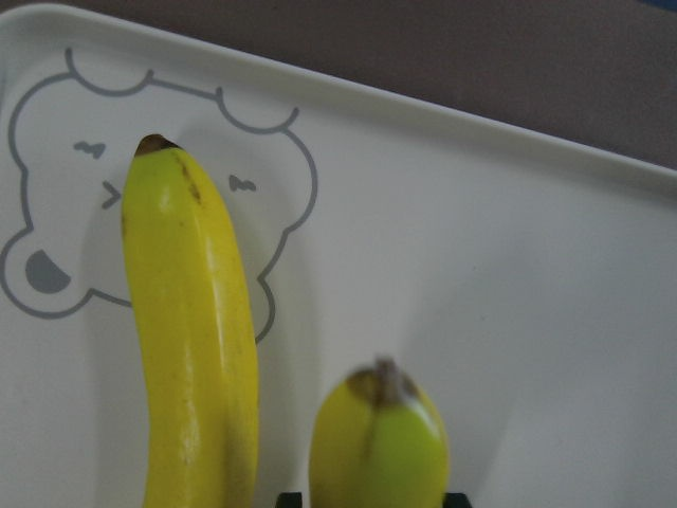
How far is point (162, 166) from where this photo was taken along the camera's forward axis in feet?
0.53

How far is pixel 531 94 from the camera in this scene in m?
0.20

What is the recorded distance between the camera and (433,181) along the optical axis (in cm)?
19.5

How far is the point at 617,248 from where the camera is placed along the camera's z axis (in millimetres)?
205

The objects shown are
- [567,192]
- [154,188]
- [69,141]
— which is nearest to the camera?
[154,188]

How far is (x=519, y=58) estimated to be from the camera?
0.20 m

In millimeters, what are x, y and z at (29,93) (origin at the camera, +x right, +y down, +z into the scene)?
(-112, -59, 177)

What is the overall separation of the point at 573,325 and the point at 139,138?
0.619 feet

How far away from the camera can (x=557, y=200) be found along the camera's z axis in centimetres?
20.1

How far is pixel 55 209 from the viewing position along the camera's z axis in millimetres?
182

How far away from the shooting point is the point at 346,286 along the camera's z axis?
19.5 cm

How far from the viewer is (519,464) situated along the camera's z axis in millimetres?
208

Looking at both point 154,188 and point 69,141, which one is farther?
point 69,141

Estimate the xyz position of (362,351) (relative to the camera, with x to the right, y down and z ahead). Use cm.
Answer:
(0.9, 3.8, 19.8)

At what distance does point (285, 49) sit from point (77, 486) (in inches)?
7.32

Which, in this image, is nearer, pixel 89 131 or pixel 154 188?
pixel 154 188

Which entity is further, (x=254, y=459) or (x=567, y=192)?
(x=567, y=192)

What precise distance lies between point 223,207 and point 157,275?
0.03 m

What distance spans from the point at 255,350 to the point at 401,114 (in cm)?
10.4

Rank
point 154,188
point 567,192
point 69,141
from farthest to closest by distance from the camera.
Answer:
point 567,192
point 69,141
point 154,188

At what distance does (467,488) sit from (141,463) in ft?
0.44

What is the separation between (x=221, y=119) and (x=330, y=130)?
0.04 m

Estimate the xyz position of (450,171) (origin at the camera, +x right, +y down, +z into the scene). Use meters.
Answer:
(0.044, -0.034, 0.195)
